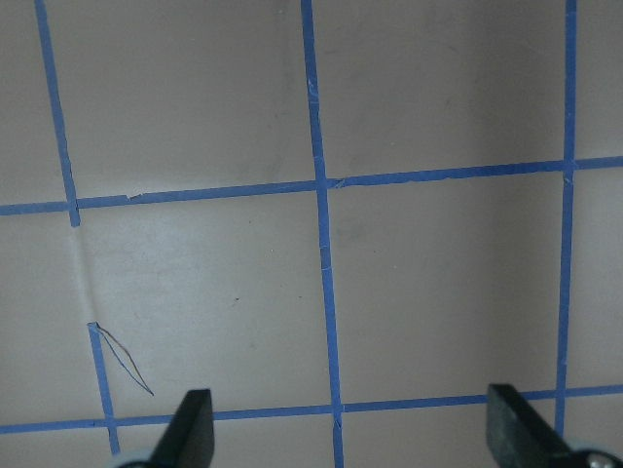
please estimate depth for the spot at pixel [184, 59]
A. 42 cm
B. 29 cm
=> A
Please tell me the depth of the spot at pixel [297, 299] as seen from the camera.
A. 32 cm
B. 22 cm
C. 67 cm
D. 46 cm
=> D
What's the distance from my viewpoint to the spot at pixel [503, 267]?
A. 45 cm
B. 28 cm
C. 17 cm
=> A
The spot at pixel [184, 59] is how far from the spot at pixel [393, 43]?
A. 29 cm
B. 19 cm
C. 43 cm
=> B
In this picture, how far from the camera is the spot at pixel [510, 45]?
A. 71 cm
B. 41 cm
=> B
